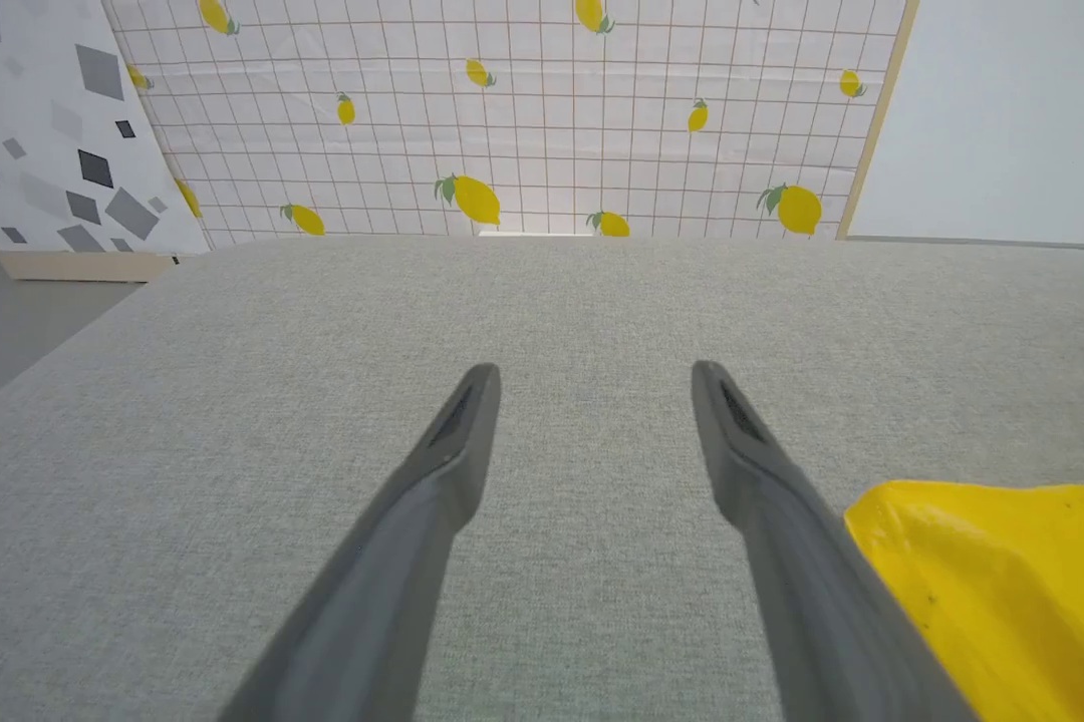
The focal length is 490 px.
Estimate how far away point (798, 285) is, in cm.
33.2
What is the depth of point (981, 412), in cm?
22.8
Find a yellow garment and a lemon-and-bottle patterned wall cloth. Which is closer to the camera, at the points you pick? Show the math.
Yellow garment: pixel (1055, 583), depth ~ 14.5 cm
Lemon-and-bottle patterned wall cloth: pixel (662, 118), depth ~ 80.8 cm
Comparison: 14.5 < 80.8
Closer to the camera: yellow garment
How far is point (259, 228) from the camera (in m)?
0.956
